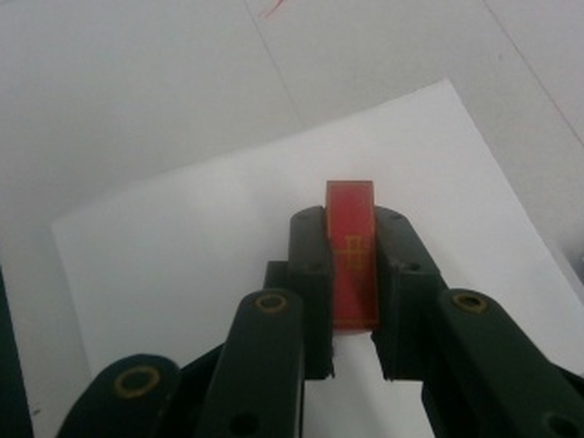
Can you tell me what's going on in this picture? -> A dark gripper is holding a small red block with gold markings above a white sheet of paper on a pale surface.
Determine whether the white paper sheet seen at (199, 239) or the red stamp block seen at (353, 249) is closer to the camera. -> The red stamp block
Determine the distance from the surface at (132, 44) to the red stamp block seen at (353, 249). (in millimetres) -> Roughly 121 millimetres
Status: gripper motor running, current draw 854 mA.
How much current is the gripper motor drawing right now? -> The gripper motor is drawing 854 mA.
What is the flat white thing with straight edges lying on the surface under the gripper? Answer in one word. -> Paper
